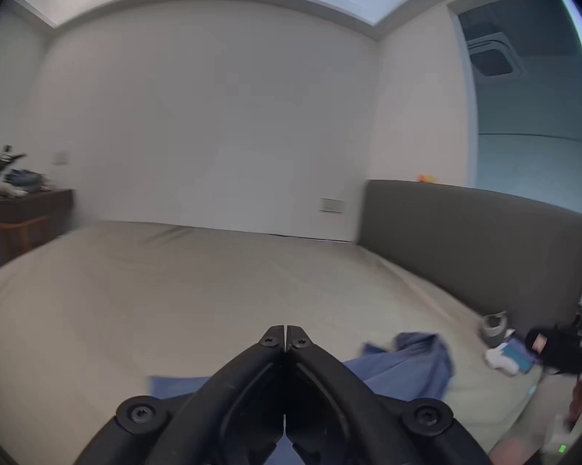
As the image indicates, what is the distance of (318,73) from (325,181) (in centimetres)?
83.4

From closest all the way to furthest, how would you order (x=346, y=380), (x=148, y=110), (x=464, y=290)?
(x=346, y=380)
(x=464, y=290)
(x=148, y=110)

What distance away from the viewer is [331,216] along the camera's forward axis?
4.993 ft

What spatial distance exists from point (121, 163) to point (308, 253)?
1.365 m

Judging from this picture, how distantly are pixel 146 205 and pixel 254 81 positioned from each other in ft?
3.603

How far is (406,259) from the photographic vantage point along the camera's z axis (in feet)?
3.491

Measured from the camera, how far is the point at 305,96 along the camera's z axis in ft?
4.127

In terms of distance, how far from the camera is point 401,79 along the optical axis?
1.101m

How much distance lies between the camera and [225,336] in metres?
0.426

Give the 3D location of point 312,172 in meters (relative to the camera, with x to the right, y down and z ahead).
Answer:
(0.148, -0.415, 1.408)

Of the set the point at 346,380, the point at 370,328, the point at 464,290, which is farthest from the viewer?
the point at 464,290

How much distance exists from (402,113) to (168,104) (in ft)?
5.103

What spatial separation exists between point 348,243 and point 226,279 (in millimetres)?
1035

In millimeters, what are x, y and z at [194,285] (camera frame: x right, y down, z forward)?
(-315, 172, 622)

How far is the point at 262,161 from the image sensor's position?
51.37 inches

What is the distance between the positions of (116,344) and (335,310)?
0.597 meters

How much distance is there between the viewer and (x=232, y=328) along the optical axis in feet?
1.506

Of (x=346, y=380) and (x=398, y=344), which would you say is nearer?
(x=346, y=380)

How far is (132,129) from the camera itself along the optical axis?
100.6 centimetres

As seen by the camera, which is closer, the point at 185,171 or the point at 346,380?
the point at 346,380

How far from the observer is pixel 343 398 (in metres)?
0.052

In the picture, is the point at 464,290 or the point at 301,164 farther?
the point at 301,164

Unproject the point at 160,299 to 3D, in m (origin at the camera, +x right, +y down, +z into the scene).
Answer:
(-0.375, 0.192, 0.503)
